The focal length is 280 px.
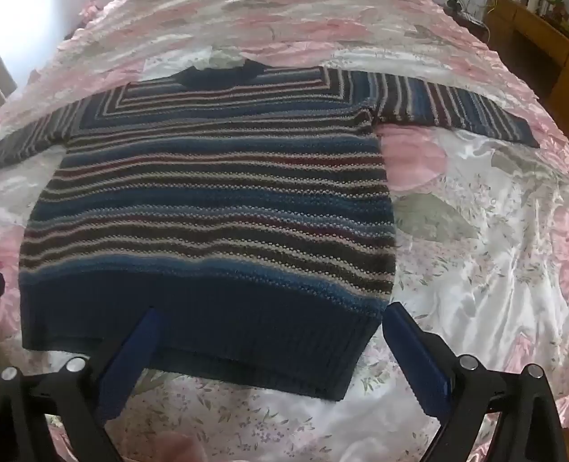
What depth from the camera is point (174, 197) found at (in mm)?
304

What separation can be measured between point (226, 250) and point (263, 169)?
0.116 meters

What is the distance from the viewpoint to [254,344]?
225 millimetres

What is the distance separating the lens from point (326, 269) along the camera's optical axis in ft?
0.832

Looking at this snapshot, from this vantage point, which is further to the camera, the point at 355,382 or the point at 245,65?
the point at 245,65

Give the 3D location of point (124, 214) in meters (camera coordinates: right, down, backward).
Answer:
(-0.190, -0.019, -0.287)

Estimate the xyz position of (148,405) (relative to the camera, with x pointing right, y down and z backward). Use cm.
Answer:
(-12.7, 16.8, -20.0)

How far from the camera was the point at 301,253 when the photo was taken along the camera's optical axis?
264 millimetres

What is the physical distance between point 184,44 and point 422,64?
58.8 centimetres

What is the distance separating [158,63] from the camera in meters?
0.500

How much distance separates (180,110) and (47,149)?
0.284 m

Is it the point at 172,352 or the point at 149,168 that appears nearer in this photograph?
the point at 172,352

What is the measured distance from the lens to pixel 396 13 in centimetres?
66.8

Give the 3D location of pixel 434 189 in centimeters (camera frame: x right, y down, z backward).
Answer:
(18.3, -4.9, -29.7)

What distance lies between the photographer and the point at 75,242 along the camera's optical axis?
26.3 centimetres

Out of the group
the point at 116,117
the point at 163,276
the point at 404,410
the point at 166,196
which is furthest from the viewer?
the point at 116,117

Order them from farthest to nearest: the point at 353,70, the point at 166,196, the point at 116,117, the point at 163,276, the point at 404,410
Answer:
1. the point at 353,70
2. the point at 116,117
3. the point at 166,196
4. the point at 163,276
5. the point at 404,410

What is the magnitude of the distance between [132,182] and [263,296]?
22.6 centimetres

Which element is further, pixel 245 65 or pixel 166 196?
pixel 245 65

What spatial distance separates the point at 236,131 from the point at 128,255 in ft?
0.738

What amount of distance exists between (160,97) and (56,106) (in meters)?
0.317

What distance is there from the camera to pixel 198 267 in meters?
0.259

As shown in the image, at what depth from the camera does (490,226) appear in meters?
0.270
